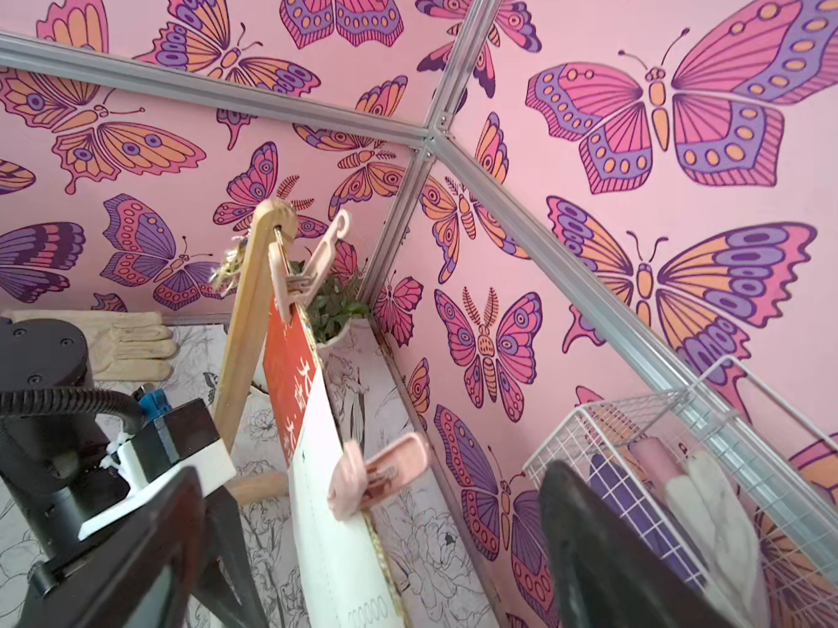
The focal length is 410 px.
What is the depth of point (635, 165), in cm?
45.2
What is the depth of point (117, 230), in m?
0.662
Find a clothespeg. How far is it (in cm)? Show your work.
Position in the image: (405, 466)
Edge pixels: (330, 488), (427, 441)
Span in the image = √((427 − 330)² + (488 − 441)²) = 108 px
True span ≈ 4.3 cm
Depth = focal length × true span ÷ span in the image = 410 × 4.3 ÷ 108 = 16.3 cm
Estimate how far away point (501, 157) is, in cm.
62.3
